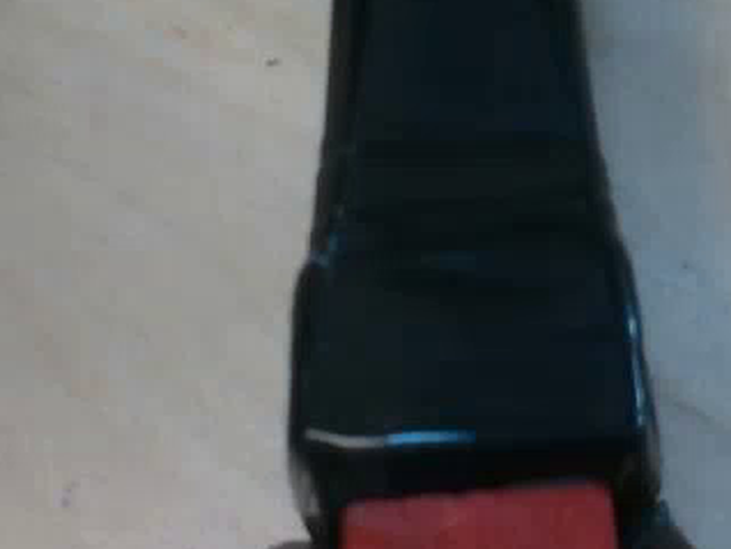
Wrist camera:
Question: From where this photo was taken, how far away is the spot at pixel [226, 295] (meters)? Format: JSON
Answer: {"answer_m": 0.164}

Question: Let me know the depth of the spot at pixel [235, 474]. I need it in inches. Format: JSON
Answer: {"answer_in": 6.1}

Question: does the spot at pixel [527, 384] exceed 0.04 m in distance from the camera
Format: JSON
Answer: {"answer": true}

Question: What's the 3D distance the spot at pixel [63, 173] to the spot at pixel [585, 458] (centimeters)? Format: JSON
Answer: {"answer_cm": 9.7}

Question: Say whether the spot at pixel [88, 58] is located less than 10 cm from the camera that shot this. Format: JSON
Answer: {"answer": false}

